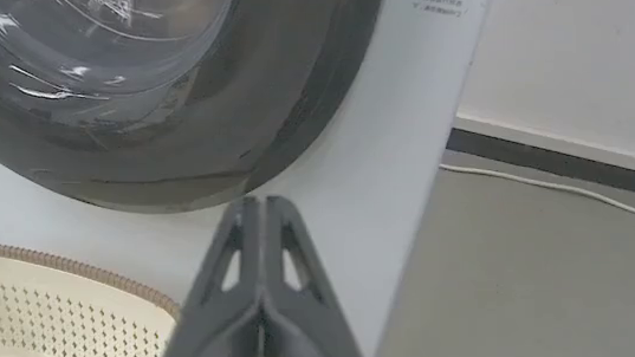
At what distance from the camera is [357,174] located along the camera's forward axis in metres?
0.461

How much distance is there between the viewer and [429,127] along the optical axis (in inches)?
16.53

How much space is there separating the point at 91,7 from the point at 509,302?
2.082 feet

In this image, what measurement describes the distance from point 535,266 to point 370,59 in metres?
0.572

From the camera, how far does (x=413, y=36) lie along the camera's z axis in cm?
38.5

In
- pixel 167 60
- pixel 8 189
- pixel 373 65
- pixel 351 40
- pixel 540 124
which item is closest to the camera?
pixel 351 40

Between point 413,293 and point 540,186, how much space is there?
13.96 inches

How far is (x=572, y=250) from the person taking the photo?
899 millimetres

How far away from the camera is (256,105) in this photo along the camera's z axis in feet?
1.293

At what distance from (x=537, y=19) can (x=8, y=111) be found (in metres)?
0.752

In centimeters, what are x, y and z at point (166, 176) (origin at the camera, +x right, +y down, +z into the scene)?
(-12.2, -0.1, 45.6)

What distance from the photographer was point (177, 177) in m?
0.453

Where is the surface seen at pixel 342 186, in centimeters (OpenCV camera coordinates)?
(1.9, 0.6, 47.3)

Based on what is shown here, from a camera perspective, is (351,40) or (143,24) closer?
(351,40)

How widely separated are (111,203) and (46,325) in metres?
0.209

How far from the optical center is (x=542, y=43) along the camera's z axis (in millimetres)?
922

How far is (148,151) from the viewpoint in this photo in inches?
17.70

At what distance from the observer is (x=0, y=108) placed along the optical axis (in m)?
0.480

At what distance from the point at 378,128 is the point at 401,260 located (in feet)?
0.425

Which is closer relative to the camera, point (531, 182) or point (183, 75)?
point (183, 75)

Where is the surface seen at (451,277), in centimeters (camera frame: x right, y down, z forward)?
(18.3, 13.7, 82.8)

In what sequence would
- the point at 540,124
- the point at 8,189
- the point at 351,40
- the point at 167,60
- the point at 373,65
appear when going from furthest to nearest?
the point at 540,124, the point at 8,189, the point at 167,60, the point at 373,65, the point at 351,40

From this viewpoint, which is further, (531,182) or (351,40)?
(531,182)
